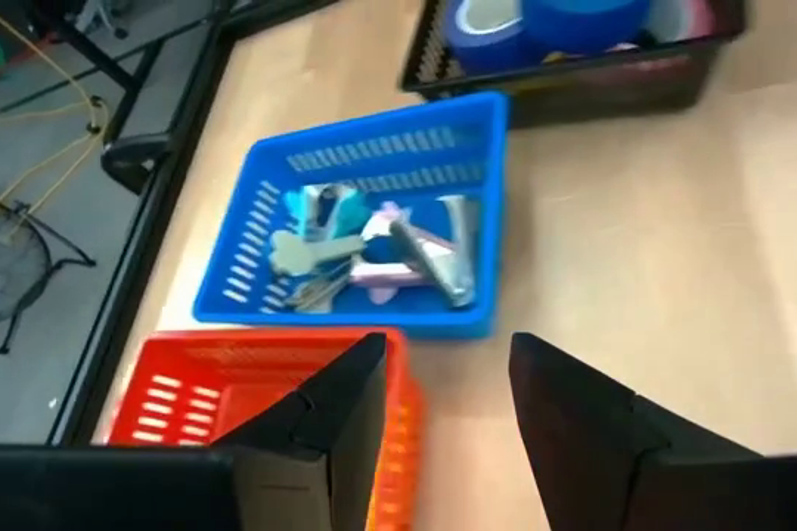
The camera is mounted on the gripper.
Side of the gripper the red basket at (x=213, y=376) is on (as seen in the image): left
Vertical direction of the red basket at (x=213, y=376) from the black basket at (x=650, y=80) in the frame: down
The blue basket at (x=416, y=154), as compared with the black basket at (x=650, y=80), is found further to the left in the image.
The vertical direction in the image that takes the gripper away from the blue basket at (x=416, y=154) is down.
